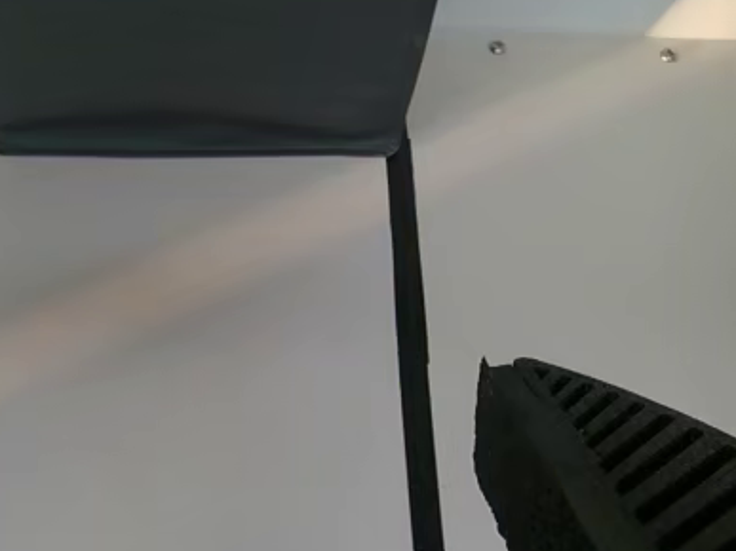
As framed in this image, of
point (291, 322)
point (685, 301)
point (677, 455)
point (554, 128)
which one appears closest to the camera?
point (677, 455)

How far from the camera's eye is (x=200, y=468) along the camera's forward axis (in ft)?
1.378

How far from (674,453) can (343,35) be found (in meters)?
0.397

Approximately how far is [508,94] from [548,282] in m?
0.165

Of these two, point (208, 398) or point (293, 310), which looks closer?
point (208, 398)

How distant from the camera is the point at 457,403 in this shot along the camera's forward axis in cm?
46.6

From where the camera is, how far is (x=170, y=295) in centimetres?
47.2

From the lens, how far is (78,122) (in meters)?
0.492

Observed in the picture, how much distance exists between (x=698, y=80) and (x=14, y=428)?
1.874ft

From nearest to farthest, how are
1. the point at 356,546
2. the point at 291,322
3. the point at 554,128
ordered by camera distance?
1. the point at 356,546
2. the point at 291,322
3. the point at 554,128

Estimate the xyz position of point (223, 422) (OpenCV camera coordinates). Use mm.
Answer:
(-86, 88, 436)

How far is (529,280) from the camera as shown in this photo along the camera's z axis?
0.518m

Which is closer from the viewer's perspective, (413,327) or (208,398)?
(208,398)

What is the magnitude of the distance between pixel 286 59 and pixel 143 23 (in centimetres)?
8.7

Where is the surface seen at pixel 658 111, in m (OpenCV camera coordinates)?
(0.221, -0.125, 0.612)

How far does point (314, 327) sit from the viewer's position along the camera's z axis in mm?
476

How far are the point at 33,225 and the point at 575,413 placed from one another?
46.0 cm

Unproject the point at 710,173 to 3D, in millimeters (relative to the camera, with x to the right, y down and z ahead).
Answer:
(250, -74, 589)

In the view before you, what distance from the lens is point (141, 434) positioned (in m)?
0.424

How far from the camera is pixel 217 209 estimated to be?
0.509m

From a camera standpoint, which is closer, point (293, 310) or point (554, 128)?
point (293, 310)

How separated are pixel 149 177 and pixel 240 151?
0.219ft

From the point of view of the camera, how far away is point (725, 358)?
1.678 feet
